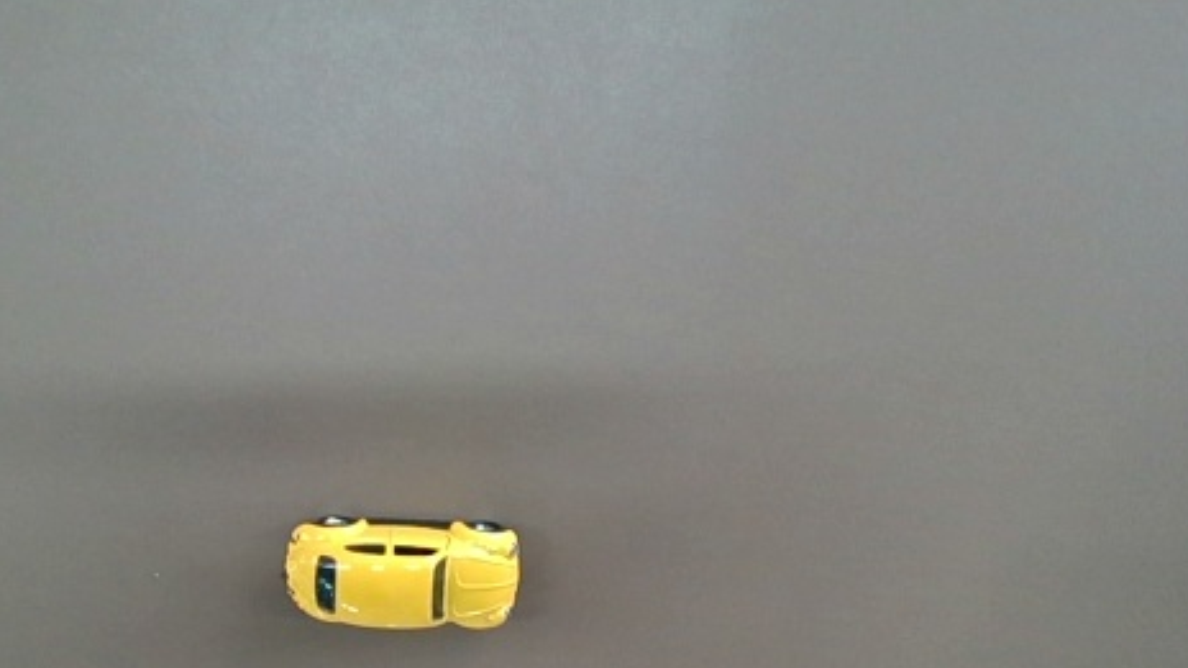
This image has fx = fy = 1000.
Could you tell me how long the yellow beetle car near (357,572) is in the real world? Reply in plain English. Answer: I'd guess 0.102 metres.
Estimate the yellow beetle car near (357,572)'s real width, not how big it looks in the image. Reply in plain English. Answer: Approximately 0.046 metres.
